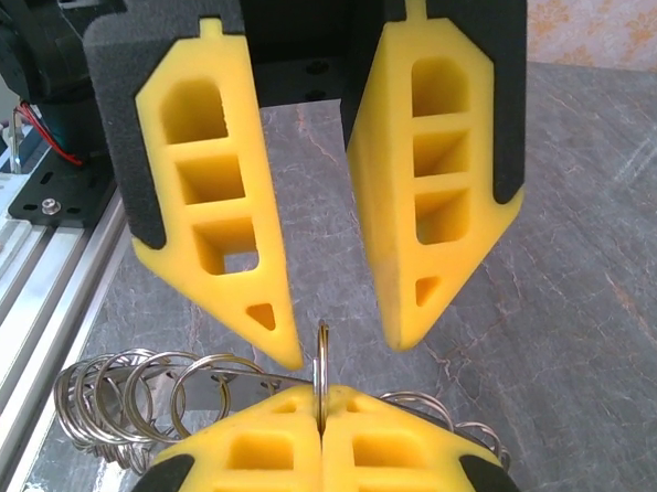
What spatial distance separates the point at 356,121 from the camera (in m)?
0.111

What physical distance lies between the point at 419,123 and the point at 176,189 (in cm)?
4.6

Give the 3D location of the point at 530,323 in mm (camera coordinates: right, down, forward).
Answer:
(148, 57, 316)

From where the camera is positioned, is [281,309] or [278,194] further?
[278,194]

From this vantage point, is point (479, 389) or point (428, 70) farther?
point (479, 389)

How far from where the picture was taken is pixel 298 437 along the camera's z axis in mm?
70

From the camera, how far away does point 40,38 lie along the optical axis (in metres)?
0.285

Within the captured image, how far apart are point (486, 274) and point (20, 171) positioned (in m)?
0.414

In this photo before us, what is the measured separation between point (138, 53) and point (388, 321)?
0.234 feet

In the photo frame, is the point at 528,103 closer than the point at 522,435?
No

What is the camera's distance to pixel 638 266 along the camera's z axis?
359mm

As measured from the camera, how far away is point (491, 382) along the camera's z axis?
11.26 inches

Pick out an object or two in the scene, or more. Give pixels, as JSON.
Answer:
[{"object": "keyring", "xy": [321, 355]}]

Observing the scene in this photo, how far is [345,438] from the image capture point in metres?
0.069

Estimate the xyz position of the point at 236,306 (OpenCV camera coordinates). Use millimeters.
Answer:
(-17, 11, 81)

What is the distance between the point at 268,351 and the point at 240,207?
0.029 m

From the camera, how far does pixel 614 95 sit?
53.8 centimetres

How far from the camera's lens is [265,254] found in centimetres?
8.0
